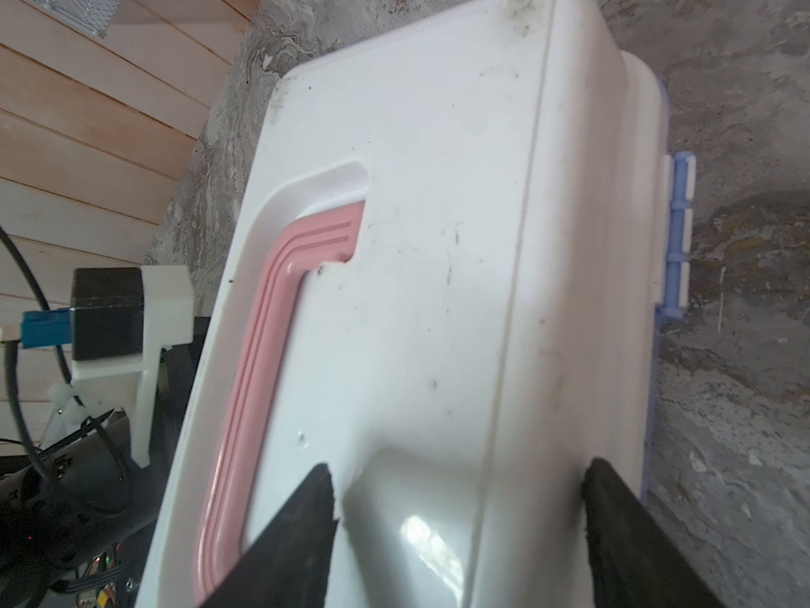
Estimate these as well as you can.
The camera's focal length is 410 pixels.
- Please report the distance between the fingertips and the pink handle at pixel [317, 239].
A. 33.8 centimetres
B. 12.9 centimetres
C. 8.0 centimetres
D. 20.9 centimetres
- C.
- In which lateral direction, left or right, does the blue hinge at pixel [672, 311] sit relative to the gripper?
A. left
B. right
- B.
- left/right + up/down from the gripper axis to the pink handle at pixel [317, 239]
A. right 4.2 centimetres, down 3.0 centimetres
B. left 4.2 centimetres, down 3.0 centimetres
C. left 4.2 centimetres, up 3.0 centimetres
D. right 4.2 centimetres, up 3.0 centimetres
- C.
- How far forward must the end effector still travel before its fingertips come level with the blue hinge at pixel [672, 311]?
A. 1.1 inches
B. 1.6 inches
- B.
